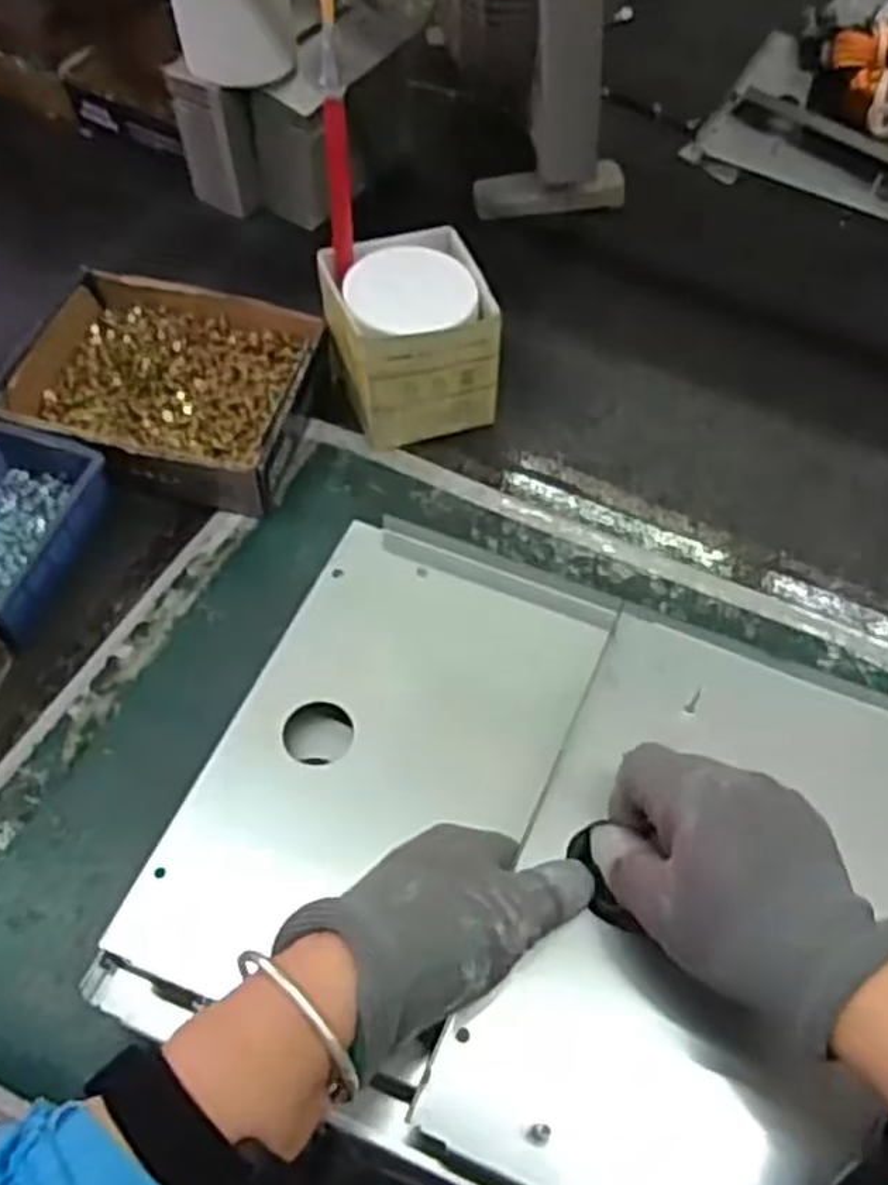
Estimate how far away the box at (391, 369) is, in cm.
72.5
